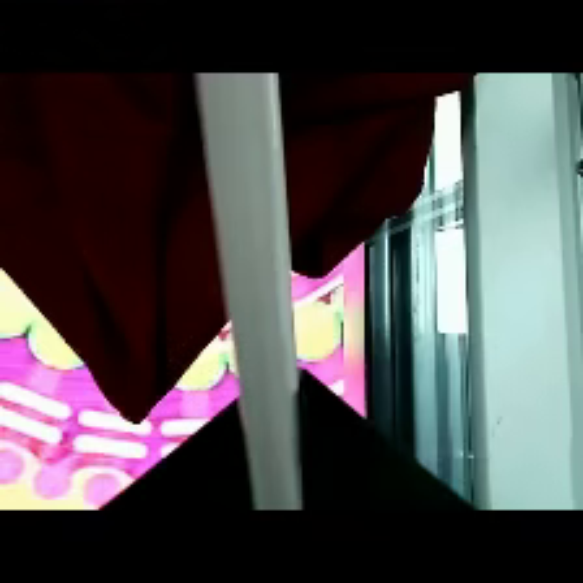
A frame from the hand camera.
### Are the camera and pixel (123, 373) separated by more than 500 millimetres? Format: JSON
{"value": false}

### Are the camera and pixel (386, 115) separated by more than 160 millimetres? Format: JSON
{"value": true}

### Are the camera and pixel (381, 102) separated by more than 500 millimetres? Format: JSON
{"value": false}

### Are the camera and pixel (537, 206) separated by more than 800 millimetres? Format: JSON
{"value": false}

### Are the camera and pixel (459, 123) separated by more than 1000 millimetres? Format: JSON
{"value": false}

